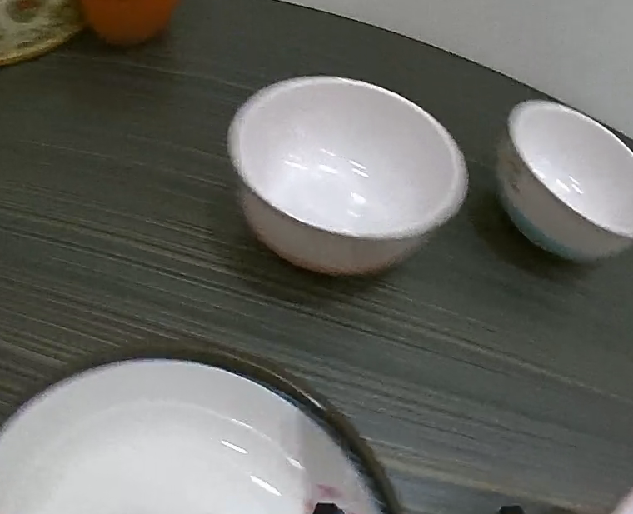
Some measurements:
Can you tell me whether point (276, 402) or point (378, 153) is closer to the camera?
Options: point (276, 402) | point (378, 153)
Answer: point (276, 402)
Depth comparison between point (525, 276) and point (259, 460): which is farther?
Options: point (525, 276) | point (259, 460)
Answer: point (525, 276)
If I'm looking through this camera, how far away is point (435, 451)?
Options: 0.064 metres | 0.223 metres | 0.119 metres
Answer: 0.223 metres
